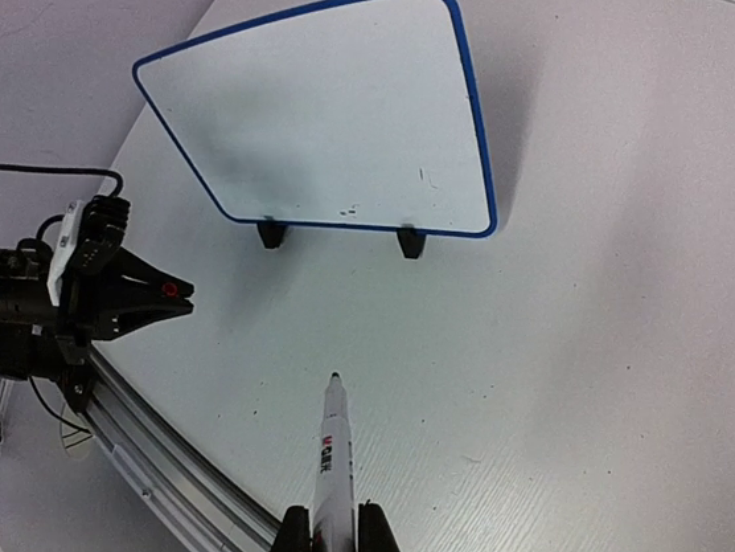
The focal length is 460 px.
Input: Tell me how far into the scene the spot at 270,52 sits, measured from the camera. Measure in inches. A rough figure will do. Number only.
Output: 12
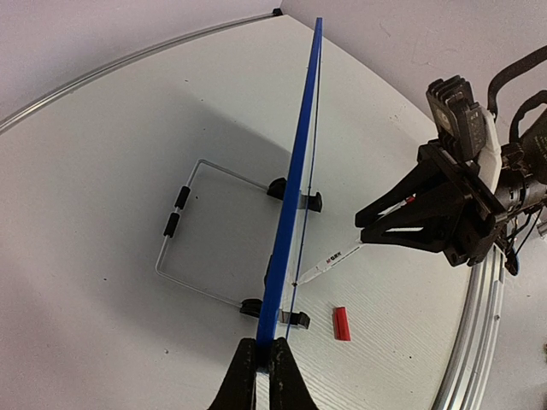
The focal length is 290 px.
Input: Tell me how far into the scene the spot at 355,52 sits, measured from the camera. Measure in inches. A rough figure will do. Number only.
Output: 28
